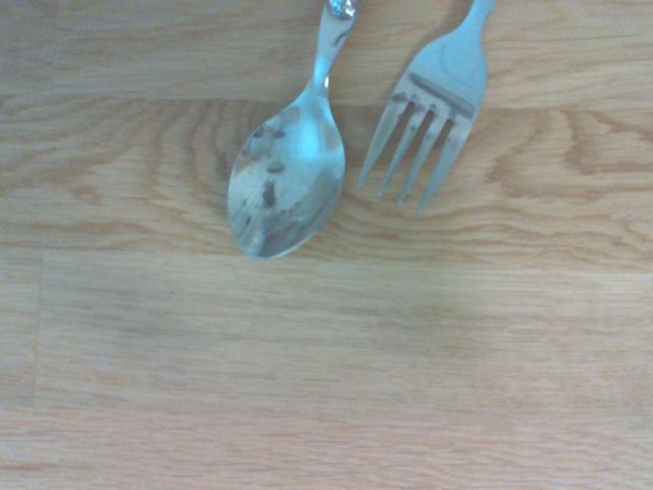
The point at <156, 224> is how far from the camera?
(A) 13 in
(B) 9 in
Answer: (B)
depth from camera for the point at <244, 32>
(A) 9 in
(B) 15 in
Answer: (A)
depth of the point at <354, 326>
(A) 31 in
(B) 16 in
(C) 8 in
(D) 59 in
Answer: (C)
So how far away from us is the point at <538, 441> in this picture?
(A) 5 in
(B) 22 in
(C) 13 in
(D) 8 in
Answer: (D)
